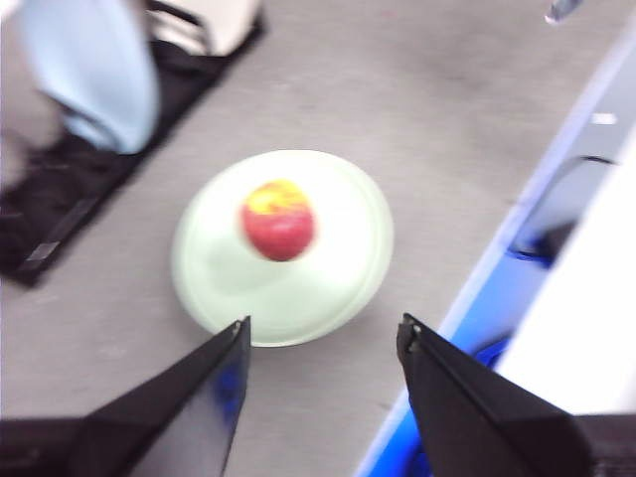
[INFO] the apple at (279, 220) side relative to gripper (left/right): left
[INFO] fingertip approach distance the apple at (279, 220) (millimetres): 172
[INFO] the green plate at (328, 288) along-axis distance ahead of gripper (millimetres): 264
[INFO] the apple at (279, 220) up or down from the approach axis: down
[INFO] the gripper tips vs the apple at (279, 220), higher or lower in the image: lower
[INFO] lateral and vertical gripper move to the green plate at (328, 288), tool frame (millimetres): right 3 and down 119
